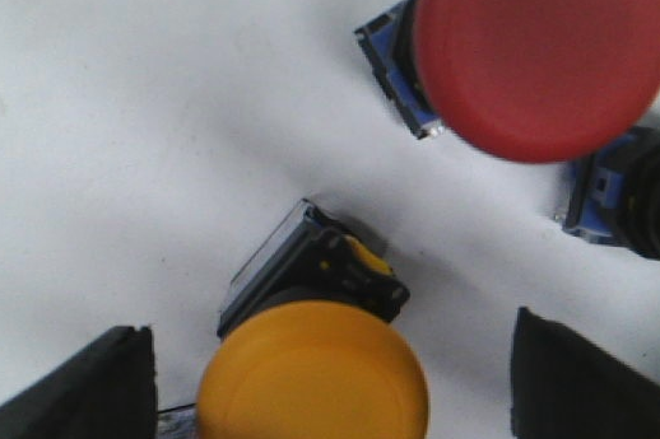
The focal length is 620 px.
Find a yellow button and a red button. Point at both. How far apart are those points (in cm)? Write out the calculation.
Yellow button: at (312, 395), depth ~ 9.9 cm
Red button: at (544, 42), depth ~ 8.9 cm
Difference across the image ~ 6.3 cm
Depth difference = 9.9 - 8.9 = 1.0 cm
Distance = sqrt(difference across the image**2 + depth difference**2) = sqrt(6.3**2 + 1.0**2) = 6.4 cm
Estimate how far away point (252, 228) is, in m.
0.172
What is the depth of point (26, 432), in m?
0.075
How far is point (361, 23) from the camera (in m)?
0.161
